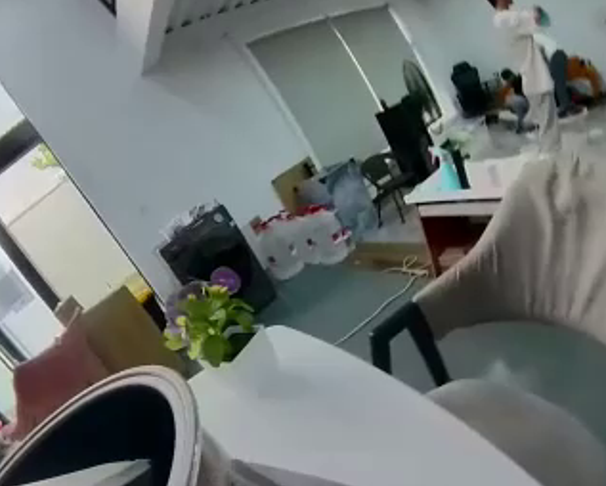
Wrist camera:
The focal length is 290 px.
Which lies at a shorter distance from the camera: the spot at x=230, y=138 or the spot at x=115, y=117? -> spot at x=115, y=117
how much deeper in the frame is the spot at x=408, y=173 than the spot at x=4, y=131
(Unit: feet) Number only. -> 6
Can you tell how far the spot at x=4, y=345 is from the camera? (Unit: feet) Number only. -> 6
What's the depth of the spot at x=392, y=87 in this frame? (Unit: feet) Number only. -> 15
